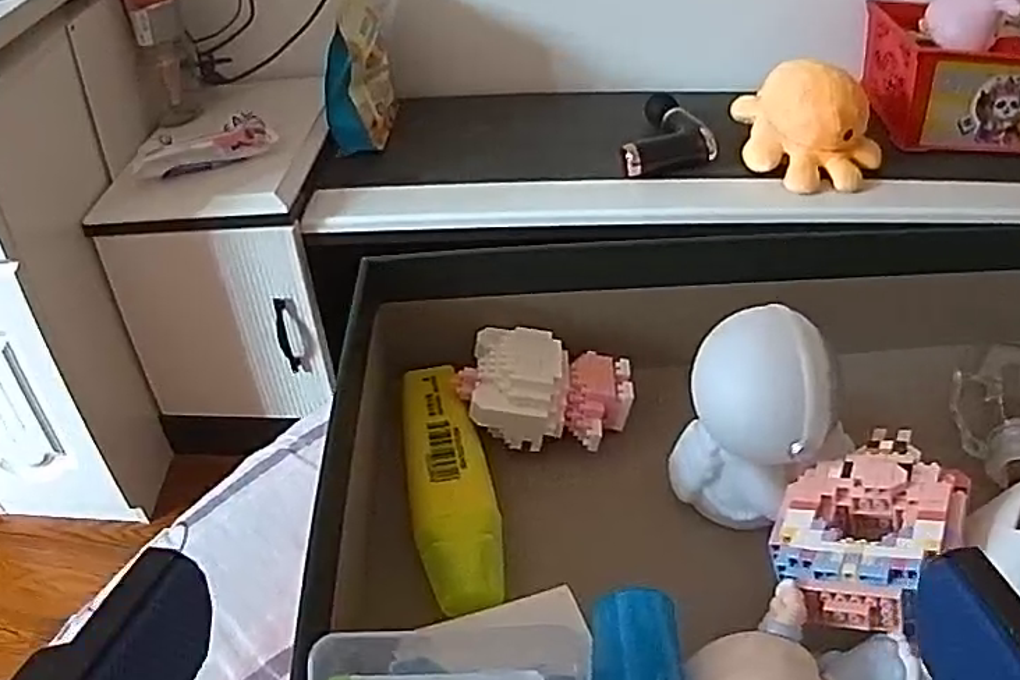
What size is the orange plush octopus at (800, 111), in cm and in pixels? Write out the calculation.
Actual size ≈ 16.5 cm
Edge pixels: (787, 60), (820, 187)
Size in the image = √((820 − 787)² + (187 − 60)²) = 131 px
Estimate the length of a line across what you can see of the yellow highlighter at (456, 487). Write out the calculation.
Actual size ≈ 2.5 cm
Edge pixels: (409, 498), (490, 480)
Size in the image = √((490 − 409)² + (498 − 480)²) = 83 px
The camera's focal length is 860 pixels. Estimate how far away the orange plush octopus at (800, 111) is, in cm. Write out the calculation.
Distance from the camera = focal length × actual size ÷ size in the image = 860 × 16.5 ÷ 131 = 108.3 cm
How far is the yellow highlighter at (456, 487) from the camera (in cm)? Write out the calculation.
Distance from the camera = focal length × actual size ÷ size in the image = 860 × 2.5 ÷ 83 = 25.9 cm
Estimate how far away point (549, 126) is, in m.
1.183
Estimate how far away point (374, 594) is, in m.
0.216
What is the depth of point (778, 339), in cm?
22.4
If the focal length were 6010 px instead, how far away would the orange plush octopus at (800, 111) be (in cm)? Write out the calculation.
Distance from the camera = focal length × actual size ÷ size in the image = 6010 × 16.5 ÷ 131 = 757.0 cm
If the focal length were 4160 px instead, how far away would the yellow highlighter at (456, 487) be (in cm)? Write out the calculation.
Distance from the camera = focal length × actual size ÷ size in the image = 4160 × 2.5 ÷ 83 = 125.3 cm
